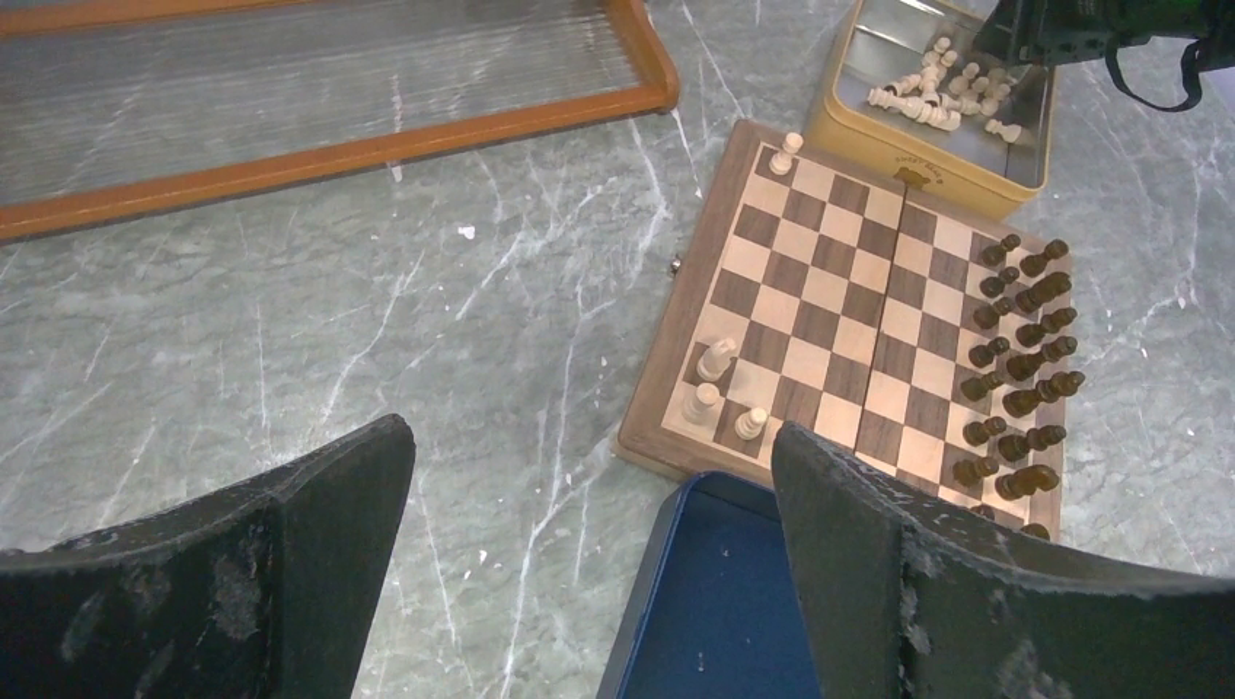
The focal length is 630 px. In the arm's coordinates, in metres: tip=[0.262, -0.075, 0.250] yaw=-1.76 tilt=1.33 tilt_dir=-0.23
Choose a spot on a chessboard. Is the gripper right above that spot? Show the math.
Chessboard: at (829, 294)
Spot straight below the gripper: (537, 557)
Error right in the image ~ 0.193 m
Error up in the image ~ 0.180 m
Image right, in the arm's axes = (cos(yaw), sin(yaw)) = (cos(-1.76), sin(-1.76)) = (-0.188, -0.982)
Image up, in the arm's axes = (-sin(yaw), cos(yaw)) = (0.982, -0.188)
Move = error right * image right + error up * image up = 0.193 * (-0.188, -0.982) + 0.180 * (0.982, -0.188) = (0.140, -0.223) m
Goal = tip + move = (0.262, -0.075) + (0.140, -0.223) = (0.402, -0.298) m
Length of the move = sqrt(0.140**2 + (-0.223)**2) = 0.263 m
Lined up (within 0.02 m)? 0.263 >= 0.02, so no
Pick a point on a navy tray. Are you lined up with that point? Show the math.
Navy tray: at (709, 641)
Spot straight below the gripper: (537, 557)
Error right in the image ~ 0.101 m
Error up in the image ~ -0.044 m
Image right, in the arm's axes = (cos(yaw), sin(yaw)) = (cos(-1.76), sin(-1.76)) = (-0.188, -0.982)
Image up, in the arm's axes = (-sin(yaw), cos(yaw)) = (0.982, -0.188)
Move = error right * image right + error up * image up = 0.101 * (-0.188, -0.982) + (-0.044) * (0.982, -0.188) = (-0.062, -0.091) m
Goal = tip + move = (0.262, -0.075) + (-0.062, -0.091) = (0.200, -0.166) m
Length of the move = sqrt((-0.062)**2 + (-0.091)**2) = 0.110 m
Lined up (within 0.02 m)? 0.110 >= 0.02, so no
